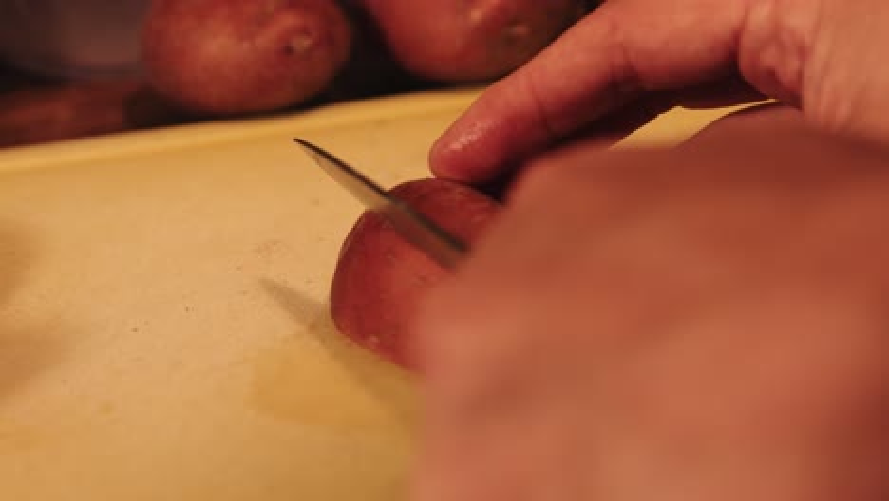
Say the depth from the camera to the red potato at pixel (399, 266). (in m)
around 0.480 metres
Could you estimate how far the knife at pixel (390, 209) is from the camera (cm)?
around 46.3 centimetres
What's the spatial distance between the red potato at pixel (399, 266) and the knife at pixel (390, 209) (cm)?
around 2.3 centimetres
